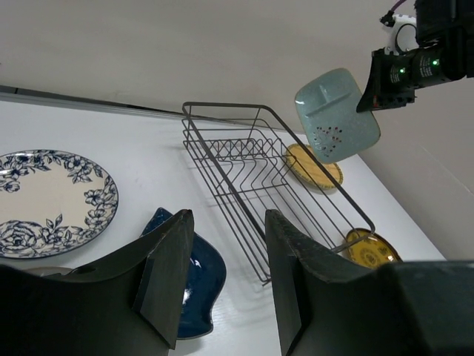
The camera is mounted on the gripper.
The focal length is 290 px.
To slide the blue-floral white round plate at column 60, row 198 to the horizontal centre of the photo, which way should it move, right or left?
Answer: right
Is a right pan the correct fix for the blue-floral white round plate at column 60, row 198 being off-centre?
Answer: no
